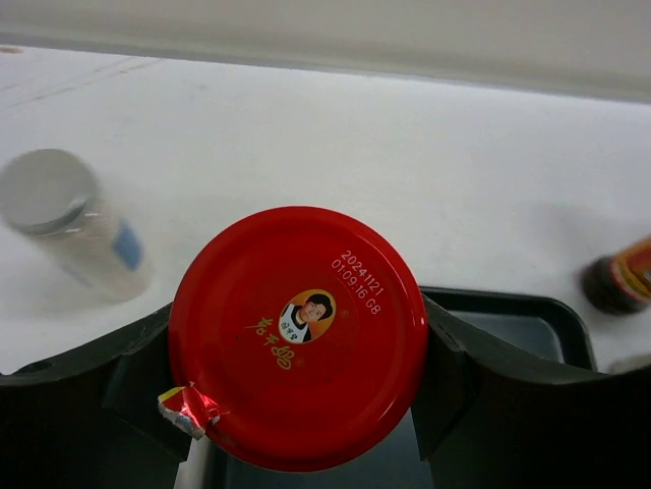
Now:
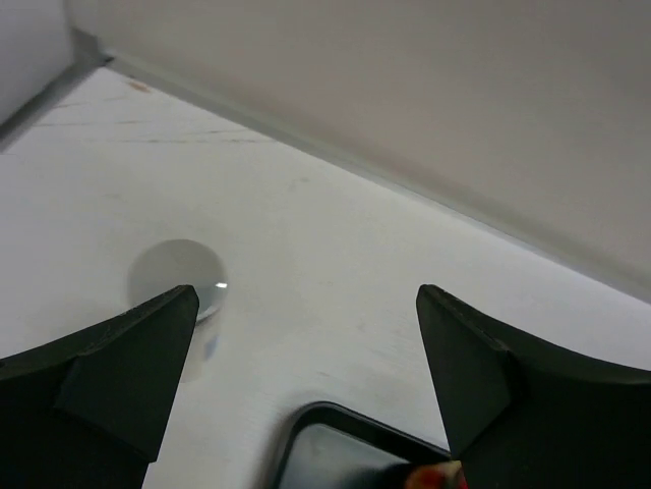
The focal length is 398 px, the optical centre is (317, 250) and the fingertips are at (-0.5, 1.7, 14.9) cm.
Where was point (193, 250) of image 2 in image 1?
[55, 160]
